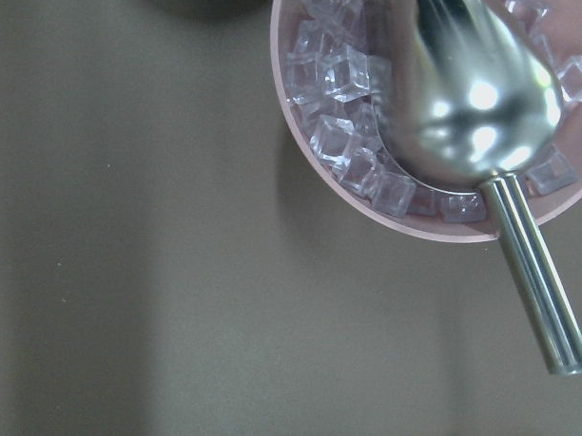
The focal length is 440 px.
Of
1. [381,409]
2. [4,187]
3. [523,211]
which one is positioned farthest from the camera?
[381,409]

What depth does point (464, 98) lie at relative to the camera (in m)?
0.221

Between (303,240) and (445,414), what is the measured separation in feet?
0.565

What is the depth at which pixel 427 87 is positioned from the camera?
229mm

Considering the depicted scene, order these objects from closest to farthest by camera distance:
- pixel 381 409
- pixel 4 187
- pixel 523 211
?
pixel 523 211, pixel 4 187, pixel 381 409

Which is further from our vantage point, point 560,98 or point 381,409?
point 381,409

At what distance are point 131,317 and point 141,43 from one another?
19.0 centimetres

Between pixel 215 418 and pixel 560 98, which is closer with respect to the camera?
pixel 560 98

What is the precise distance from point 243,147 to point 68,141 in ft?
0.387

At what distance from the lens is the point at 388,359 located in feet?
1.074

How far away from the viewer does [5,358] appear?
30.1cm

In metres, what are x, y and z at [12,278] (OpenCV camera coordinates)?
(-0.189, 0.041, 0.299)

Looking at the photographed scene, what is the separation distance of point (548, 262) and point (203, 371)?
23.1 centimetres

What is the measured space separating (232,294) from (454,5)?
0.746ft

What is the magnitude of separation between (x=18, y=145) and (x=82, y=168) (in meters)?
0.044

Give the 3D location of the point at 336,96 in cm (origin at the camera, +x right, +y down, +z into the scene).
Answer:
(2.6, -7.0, 25.3)

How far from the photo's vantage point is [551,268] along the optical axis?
8.09 inches

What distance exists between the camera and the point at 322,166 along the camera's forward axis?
227 millimetres

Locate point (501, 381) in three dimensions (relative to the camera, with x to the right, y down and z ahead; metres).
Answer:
(0.162, 0.126, 0.337)

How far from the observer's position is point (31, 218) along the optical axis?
299mm

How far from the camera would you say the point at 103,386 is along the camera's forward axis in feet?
1.012

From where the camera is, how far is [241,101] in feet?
1.011

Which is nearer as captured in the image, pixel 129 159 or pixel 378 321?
pixel 129 159
